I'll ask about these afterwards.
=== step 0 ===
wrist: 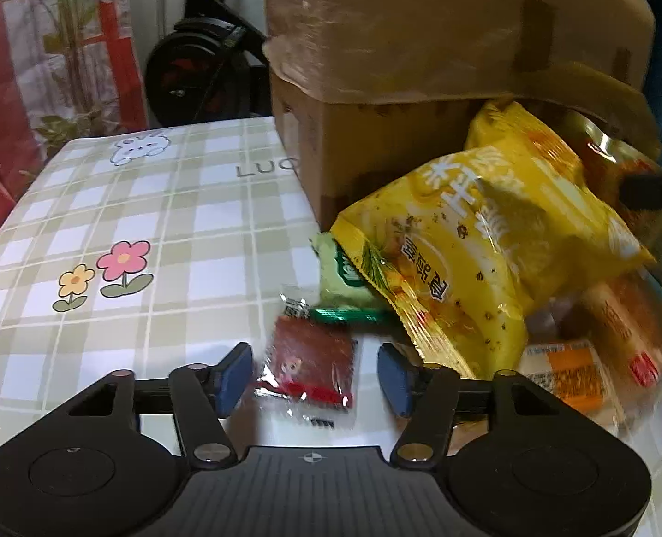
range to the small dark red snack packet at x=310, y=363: 159 mm
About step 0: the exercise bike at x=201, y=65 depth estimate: 975 mm
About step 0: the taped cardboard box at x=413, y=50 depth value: 139 mm
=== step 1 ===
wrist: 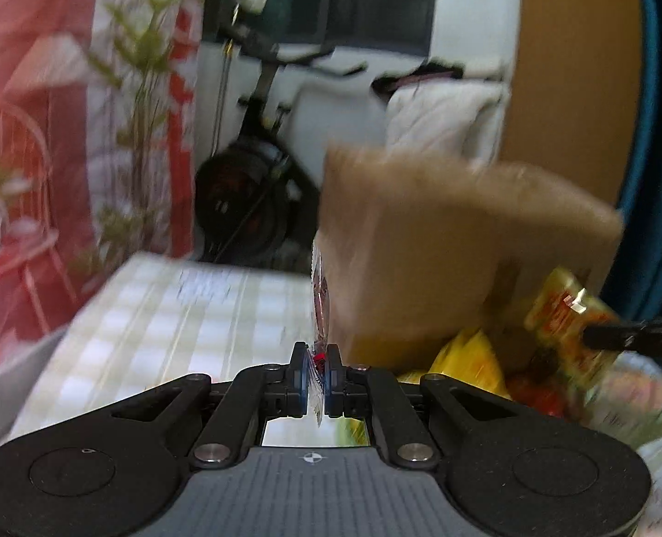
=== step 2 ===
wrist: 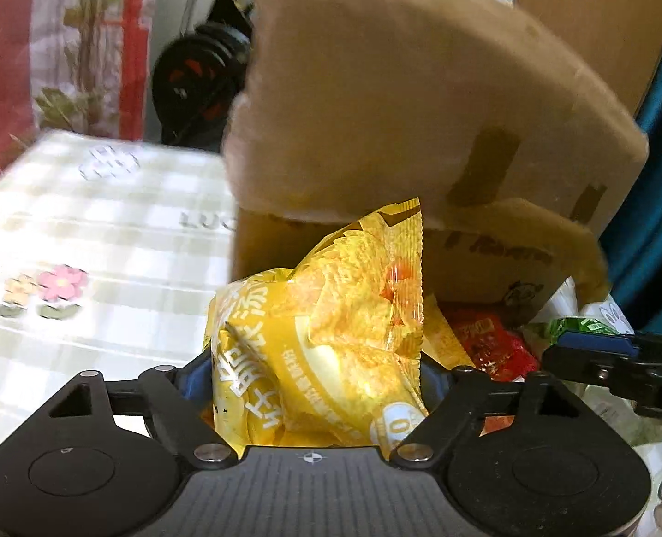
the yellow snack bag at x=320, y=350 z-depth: 102 mm
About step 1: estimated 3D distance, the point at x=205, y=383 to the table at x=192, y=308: 374 mm
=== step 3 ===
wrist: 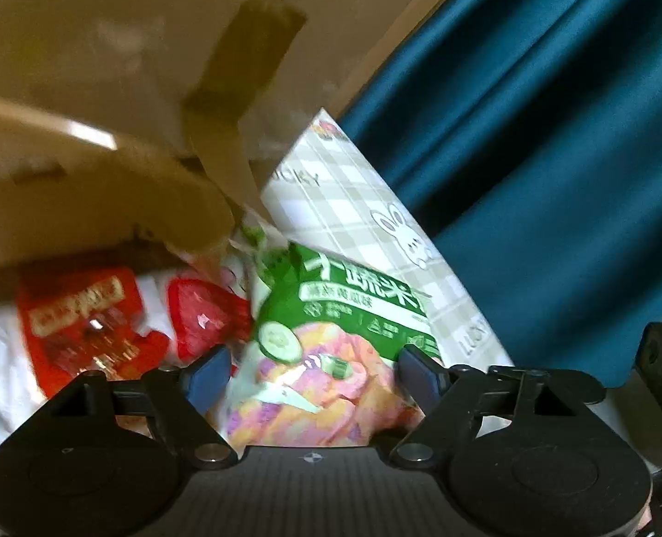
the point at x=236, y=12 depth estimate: 74 mm
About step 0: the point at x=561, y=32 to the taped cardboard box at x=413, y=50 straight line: 108 mm
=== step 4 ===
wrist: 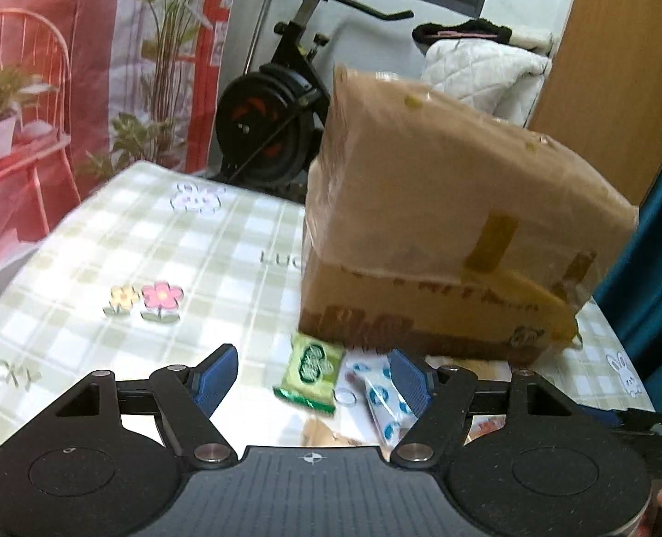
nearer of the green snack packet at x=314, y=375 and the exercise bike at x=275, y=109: the green snack packet
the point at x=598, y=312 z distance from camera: 533 mm
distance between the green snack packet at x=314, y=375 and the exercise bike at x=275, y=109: 1146 mm
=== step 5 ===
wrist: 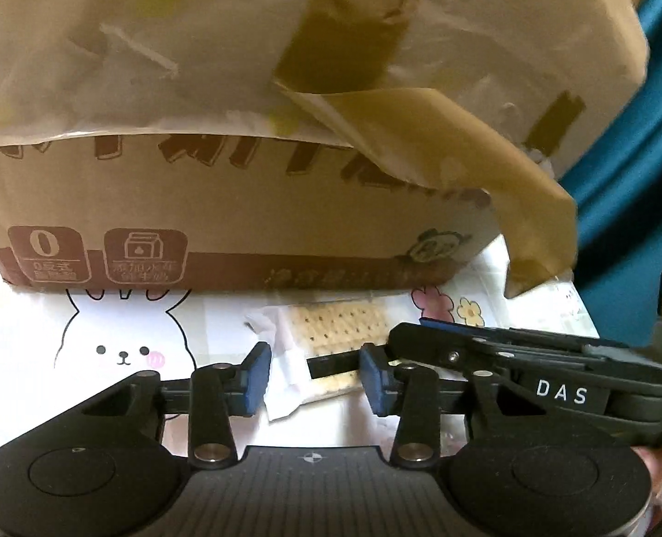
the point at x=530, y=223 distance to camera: 107 mm
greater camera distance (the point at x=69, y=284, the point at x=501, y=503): the point at x=69, y=284
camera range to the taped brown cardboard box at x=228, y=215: 124 mm
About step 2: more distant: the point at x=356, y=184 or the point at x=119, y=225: the point at x=119, y=225
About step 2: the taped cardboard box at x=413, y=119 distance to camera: 144 mm
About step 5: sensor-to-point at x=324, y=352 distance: 160 mm
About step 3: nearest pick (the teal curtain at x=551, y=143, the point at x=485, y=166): the teal curtain at x=551, y=143
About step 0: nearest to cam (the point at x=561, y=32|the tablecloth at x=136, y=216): the point at x=561, y=32
